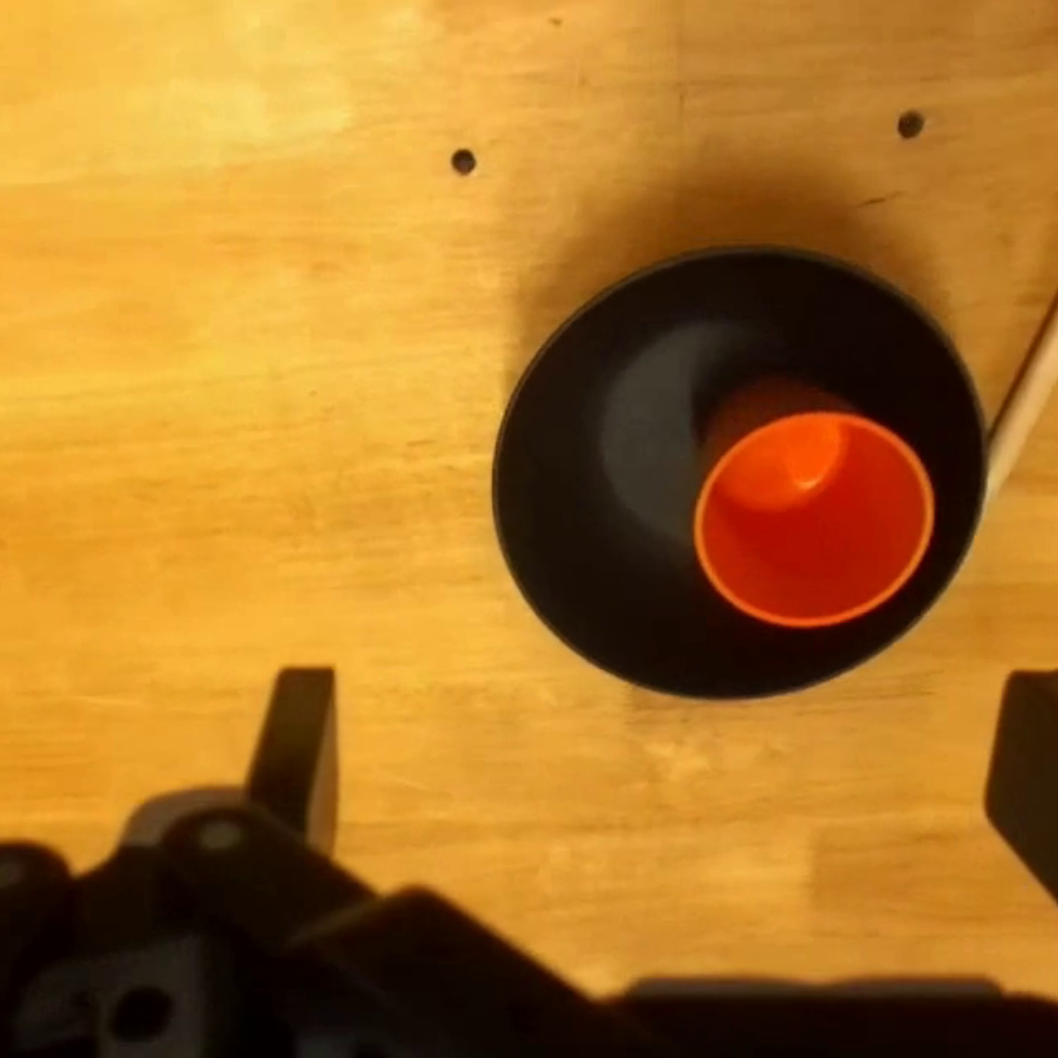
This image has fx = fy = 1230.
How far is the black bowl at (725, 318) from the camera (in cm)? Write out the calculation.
Actual span ~ 17.1 cm
Opposite edges: (494, 472), (983, 472)
Span in pixels = 983 - 494 = 489 px
Depth = focal length * actual span / span in pixels = 1230 * 17.1 / 489 = 43.0 cm
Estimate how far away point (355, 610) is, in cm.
54.9
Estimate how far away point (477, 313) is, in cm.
48.5
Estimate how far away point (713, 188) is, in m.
0.46
